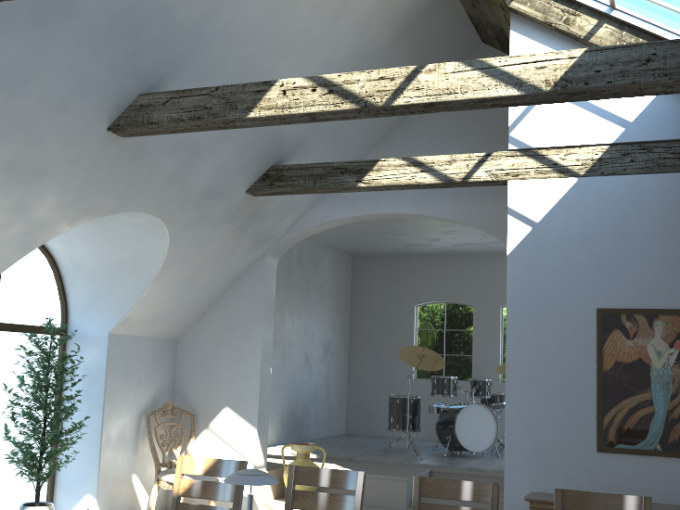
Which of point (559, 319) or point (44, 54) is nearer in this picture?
point (44, 54)

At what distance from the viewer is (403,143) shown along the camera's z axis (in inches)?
324

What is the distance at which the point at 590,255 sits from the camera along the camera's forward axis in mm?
6177

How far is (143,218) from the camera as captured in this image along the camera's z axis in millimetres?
6818

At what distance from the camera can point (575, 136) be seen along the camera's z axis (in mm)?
6347

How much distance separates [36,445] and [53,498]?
57cm

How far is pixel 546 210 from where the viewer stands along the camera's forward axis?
250 inches

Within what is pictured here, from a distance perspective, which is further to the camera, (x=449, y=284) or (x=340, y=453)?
(x=449, y=284)

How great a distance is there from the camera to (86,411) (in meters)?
7.76

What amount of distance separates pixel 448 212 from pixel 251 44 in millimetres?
2907

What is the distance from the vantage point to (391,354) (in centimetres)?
1334

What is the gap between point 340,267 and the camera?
1332cm

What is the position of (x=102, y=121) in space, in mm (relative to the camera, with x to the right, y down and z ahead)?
(-1574, -888, 5463)

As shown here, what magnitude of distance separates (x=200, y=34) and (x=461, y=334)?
28.2ft

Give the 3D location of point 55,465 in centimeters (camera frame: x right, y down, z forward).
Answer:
(-270, 200, 779)

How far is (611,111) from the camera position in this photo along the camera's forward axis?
627 centimetres

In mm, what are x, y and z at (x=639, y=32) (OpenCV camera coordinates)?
(2245, -1664, 6174)

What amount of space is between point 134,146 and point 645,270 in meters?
3.81

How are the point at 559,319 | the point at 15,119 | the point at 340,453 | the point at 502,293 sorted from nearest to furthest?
the point at 15,119 < the point at 559,319 < the point at 340,453 < the point at 502,293

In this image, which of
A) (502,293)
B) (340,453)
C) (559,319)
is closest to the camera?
(559,319)

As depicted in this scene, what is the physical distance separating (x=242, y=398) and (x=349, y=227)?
3.37 meters

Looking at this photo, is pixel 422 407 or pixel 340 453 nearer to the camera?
pixel 340 453

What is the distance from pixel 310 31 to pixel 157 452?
185 inches
